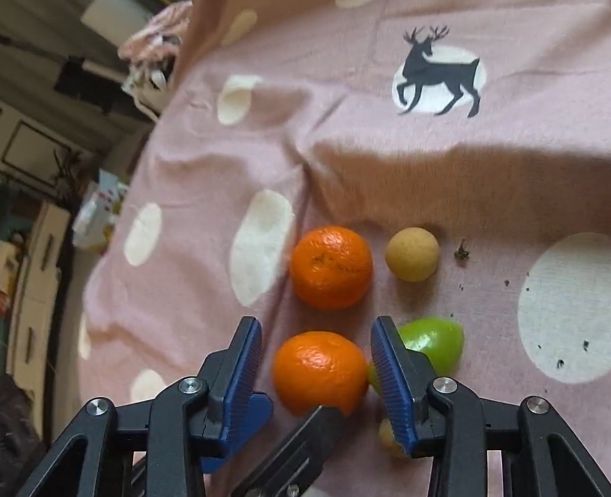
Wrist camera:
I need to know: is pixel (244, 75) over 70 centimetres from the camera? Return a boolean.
False
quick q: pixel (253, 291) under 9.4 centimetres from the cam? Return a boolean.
False
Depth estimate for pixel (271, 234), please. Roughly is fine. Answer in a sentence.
From where the picture was taken, pixel (271, 234) is about 18 centimetres away.
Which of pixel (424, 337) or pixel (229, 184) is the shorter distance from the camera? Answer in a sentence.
In this photo, of pixel (424, 337) and pixel (229, 184), the one closer to the camera is pixel (424, 337).
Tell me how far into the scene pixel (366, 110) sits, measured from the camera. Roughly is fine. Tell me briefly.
The camera is separated from pixel (366, 110) by 19 centimetres.
